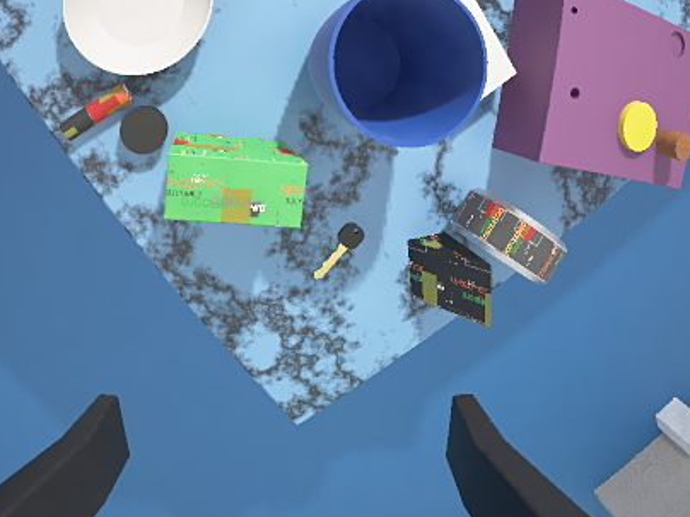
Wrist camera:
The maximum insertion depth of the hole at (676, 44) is 0.003 m.
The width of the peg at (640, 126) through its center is 0.037 m.
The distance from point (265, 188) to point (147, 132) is 0.108 m.
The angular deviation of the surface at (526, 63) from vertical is 0 deg.
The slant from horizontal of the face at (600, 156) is 0 deg.
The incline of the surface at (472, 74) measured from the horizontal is 89 deg.
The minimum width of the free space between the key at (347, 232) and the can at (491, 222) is 0.064 m.
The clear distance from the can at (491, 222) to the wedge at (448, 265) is 0.006 m.
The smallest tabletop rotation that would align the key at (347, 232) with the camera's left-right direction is 47 deg.
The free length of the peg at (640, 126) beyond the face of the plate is 0.006 m.
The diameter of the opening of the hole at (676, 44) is 0.021 m.
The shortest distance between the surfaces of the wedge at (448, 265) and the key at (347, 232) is 0.036 m.
